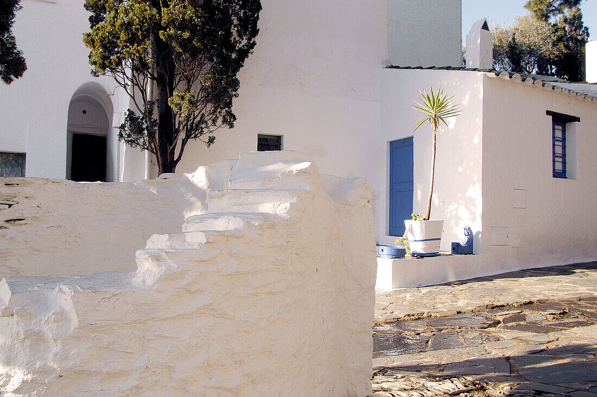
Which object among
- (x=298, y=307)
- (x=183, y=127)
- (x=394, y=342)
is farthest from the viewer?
(x=183, y=127)

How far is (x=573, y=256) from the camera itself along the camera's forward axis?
9.51 metres

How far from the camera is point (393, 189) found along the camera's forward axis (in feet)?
32.7

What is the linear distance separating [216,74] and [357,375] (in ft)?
20.1

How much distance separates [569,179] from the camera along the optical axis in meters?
9.51

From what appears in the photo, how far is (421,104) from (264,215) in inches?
304

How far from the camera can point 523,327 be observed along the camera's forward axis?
4.83 metres

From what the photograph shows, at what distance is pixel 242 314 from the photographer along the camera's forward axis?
2.02 meters

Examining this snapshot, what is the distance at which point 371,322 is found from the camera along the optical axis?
3.04 metres

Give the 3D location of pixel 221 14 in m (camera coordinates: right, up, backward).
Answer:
(-1.25, 2.98, -7.61)

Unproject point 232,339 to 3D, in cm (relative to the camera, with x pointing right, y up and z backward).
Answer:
(-28, -59, -197)

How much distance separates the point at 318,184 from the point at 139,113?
666 cm

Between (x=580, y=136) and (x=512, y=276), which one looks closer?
(x=512, y=276)

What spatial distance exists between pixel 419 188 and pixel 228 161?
645 centimetres

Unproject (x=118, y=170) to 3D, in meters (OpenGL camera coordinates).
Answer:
(-3.72, 0.59, -9.68)

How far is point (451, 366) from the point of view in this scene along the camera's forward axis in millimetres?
3674

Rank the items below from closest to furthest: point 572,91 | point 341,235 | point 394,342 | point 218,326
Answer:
point 218,326 → point 341,235 → point 394,342 → point 572,91

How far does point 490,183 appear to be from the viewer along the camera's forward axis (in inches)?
319

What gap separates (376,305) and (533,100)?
18.6 ft

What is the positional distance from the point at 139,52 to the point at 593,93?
1178 cm

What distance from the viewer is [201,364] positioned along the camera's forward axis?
185cm

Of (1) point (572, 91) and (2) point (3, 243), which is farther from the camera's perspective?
(1) point (572, 91)

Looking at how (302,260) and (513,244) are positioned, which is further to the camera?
(513,244)
